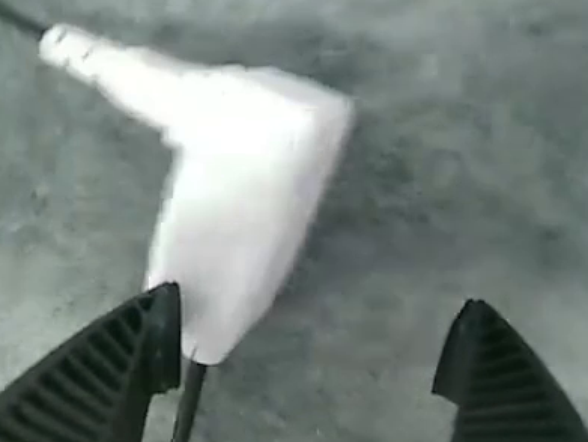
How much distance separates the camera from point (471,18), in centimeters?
12.6
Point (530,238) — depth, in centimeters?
13.3
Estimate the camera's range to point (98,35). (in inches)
5.6
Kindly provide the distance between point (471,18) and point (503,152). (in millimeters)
25
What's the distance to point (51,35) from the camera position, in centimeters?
14.2
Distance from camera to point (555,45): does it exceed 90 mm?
yes
